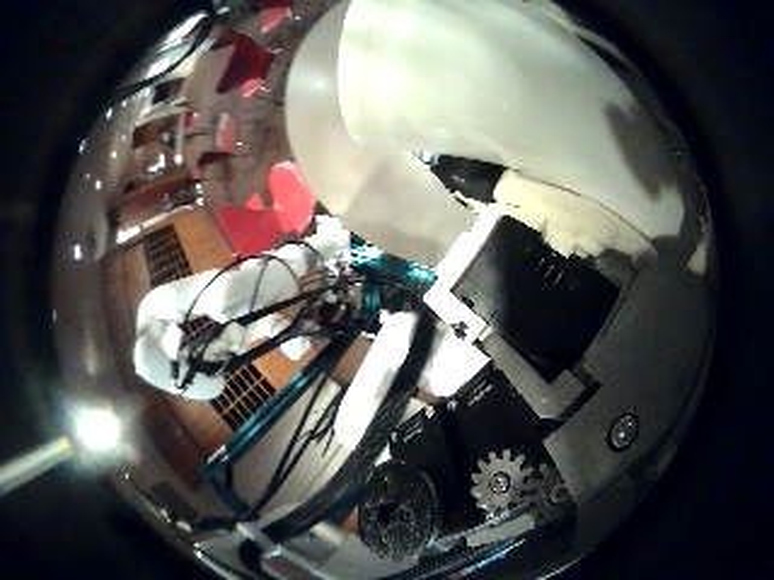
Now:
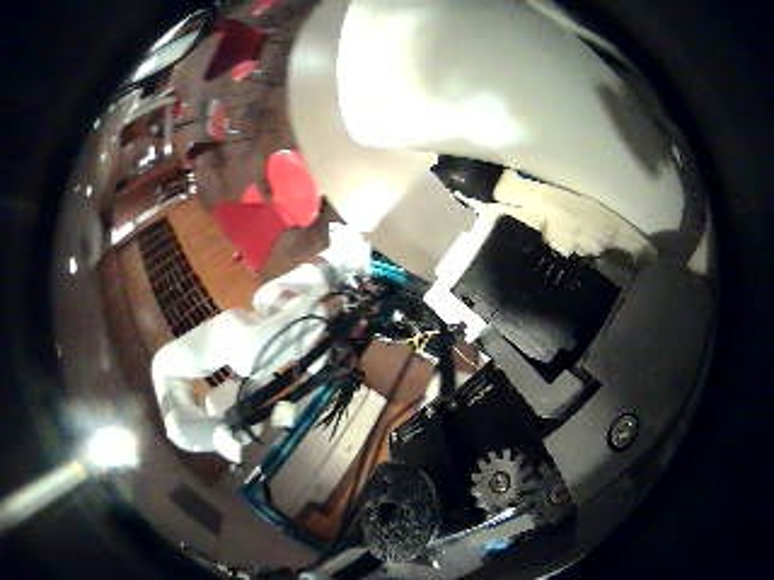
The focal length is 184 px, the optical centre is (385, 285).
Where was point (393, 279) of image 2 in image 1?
[373, 267]
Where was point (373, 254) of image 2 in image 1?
[353, 244]
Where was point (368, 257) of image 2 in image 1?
[348, 243]
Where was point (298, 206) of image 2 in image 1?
[295, 213]
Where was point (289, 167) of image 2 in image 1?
[288, 178]
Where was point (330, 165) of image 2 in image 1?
[314, 162]
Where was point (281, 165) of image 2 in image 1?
[282, 176]
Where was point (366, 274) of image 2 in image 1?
[346, 260]
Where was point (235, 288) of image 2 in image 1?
hidden
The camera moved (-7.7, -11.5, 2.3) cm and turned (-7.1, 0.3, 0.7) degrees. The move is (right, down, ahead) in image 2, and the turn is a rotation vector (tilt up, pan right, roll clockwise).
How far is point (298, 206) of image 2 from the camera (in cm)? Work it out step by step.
Match in image 1: (295, 213)
Lens distortion: too large to triangulate
Depth: about 92.7 cm
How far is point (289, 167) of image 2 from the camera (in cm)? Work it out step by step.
Match in image 1: (288, 178)
Lens distortion: too large to triangulate
Depth: about 81.1 cm
